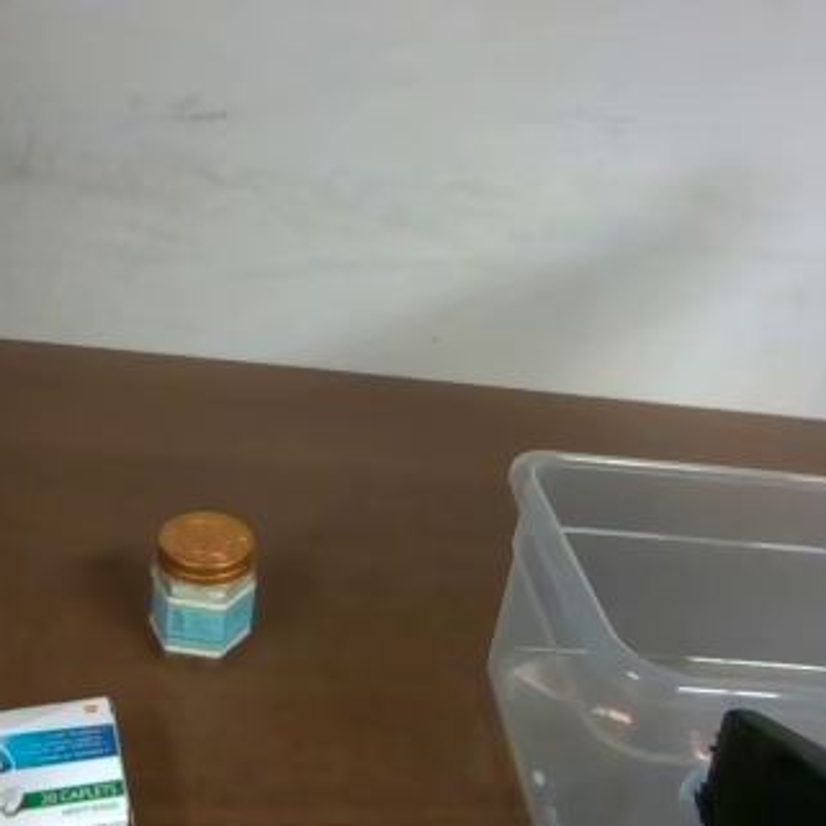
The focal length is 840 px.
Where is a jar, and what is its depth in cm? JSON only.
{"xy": [201, 569], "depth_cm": 33.1}
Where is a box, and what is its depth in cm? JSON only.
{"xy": [14, 773], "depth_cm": 26.1}
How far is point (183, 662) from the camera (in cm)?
35.2
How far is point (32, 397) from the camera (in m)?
0.54
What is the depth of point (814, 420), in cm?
67.6
